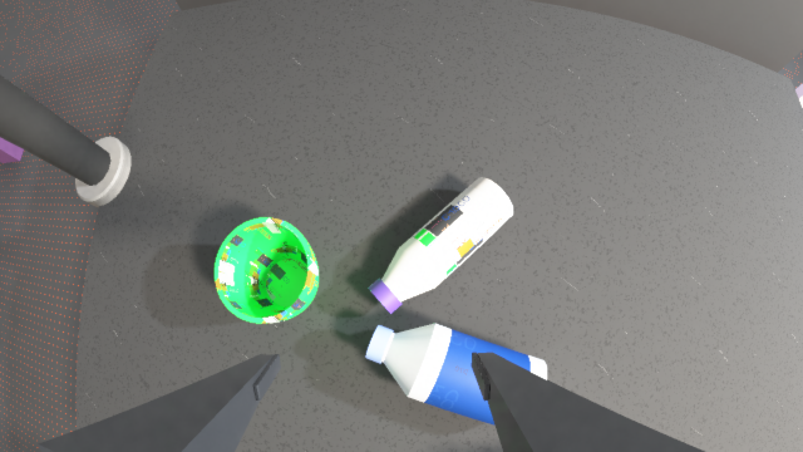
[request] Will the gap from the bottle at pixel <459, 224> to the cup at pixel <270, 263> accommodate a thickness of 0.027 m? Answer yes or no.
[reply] Yes.
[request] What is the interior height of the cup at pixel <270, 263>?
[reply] 0.073 m.
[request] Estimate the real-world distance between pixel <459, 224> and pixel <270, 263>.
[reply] 0.180 m.
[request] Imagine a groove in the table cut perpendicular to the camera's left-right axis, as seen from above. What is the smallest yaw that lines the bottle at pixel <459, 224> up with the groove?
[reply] 50°.
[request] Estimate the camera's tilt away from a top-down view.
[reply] 16°.
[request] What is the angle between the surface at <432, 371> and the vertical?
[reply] 83°.
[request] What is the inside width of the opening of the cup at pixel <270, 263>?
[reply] 0.075 m.
